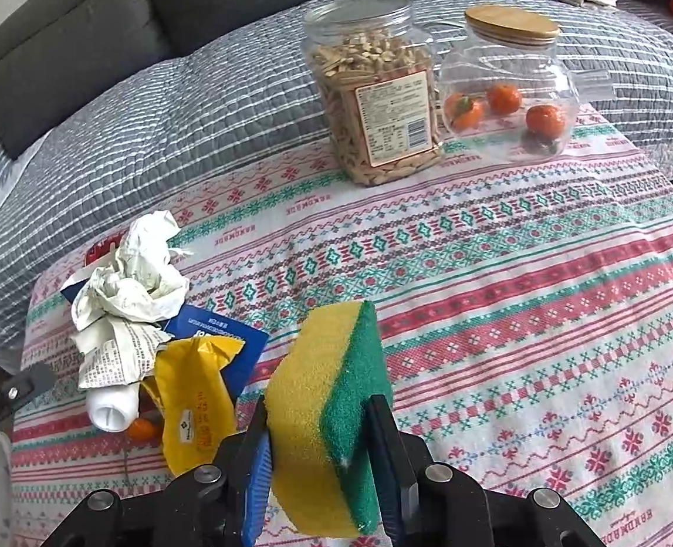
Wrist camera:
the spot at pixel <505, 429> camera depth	17.3 cm
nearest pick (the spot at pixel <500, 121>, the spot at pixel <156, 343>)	the spot at pixel <156, 343>
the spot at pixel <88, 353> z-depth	19.9 cm
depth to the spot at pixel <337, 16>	21.4 cm
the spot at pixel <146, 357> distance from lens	20.2 cm
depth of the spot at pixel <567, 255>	22.6 cm
